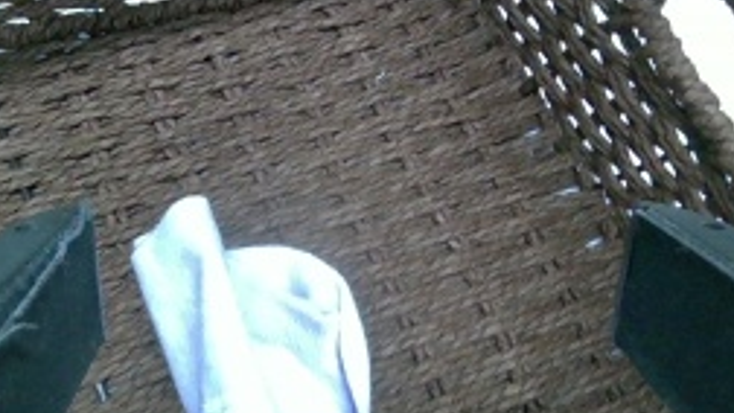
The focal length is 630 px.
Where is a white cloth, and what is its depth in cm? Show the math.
Location: (208, 303)
Endpoints: (180, 387), (359, 327)
Size in pixels = √((359 - 180)² + (387 - 327)²) = 189 px
Real size ≈ 5.4 cm
Depth = focal length × real size / size in pixels = 630 × 5.4 / 189 = 18.0 cm
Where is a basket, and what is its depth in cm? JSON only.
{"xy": [313, 33], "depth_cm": 24.2}
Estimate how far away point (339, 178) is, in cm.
22.5
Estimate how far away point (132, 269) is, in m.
0.203
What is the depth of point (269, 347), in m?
0.190
